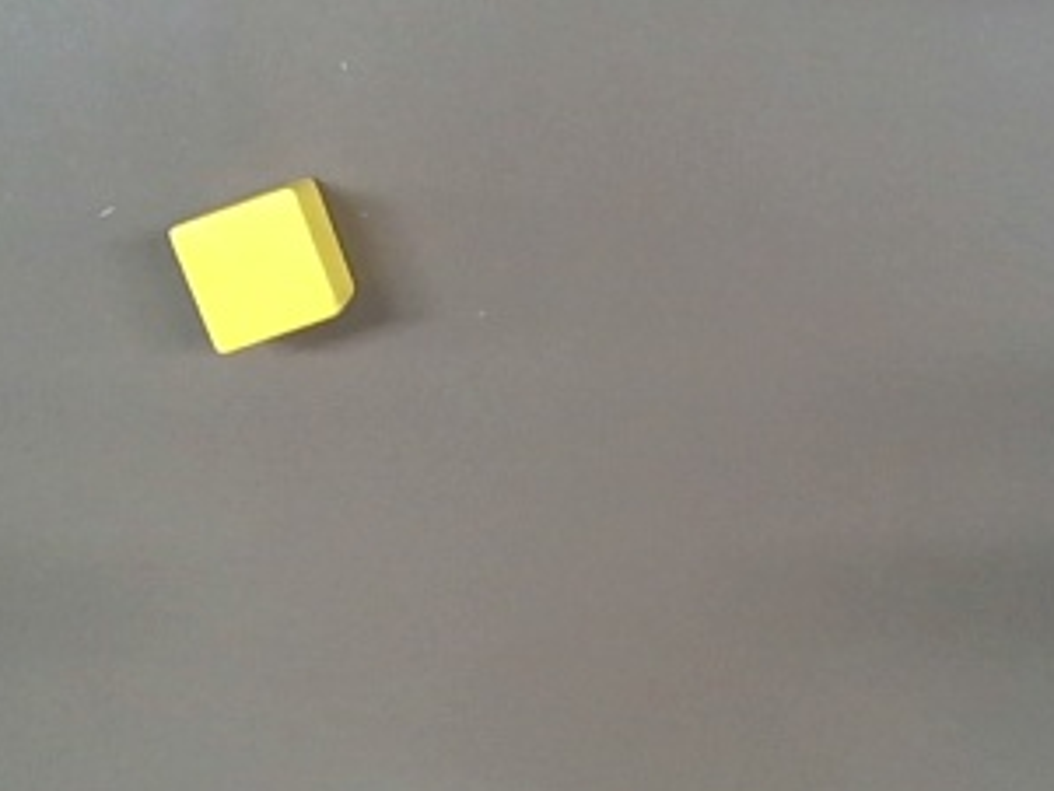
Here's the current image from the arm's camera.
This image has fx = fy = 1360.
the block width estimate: 2 in
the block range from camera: 19 in
